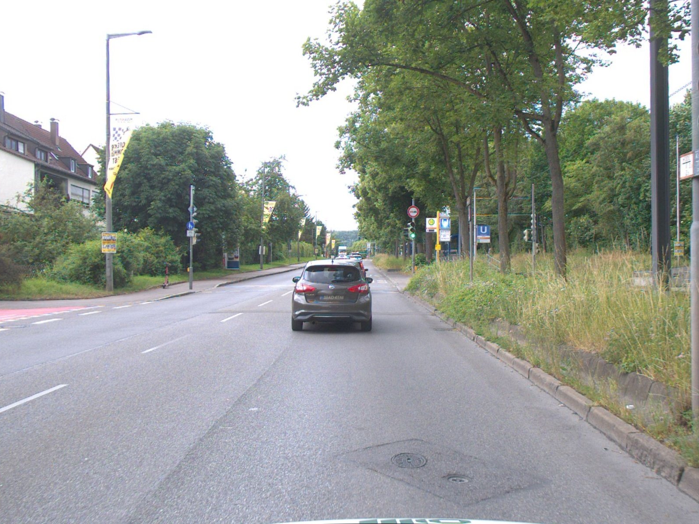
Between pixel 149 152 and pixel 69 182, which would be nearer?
pixel 149 152

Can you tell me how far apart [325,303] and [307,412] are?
751cm

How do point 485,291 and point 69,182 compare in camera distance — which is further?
point 69,182

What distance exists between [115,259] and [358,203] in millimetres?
38514

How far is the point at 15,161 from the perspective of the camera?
46.5m

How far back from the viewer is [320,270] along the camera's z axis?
49.4ft

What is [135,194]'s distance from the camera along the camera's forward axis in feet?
152

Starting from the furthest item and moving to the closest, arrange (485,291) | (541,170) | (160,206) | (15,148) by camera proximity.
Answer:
(541,170) → (15,148) → (160,206) → (485,291)

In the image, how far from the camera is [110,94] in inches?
1246

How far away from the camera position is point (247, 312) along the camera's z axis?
20.8 m

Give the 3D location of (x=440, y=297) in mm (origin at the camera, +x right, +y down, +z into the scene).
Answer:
(2997, 1120, 23051)

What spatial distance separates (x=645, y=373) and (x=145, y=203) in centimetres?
4209

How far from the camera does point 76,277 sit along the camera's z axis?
32.5 meters

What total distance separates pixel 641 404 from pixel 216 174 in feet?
145

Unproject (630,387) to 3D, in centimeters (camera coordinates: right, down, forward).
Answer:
(284, 121, 703)

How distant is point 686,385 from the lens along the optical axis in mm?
5973

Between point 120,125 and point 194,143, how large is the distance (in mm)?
16094

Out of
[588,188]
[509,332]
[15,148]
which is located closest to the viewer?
[509,332]

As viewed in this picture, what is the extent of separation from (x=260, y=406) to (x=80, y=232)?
33603 mm

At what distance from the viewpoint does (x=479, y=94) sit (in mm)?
16473

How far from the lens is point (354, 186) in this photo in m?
67.5

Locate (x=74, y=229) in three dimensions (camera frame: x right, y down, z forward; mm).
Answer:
(-14496, -1642, 37897)

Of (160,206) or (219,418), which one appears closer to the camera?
(219,418)
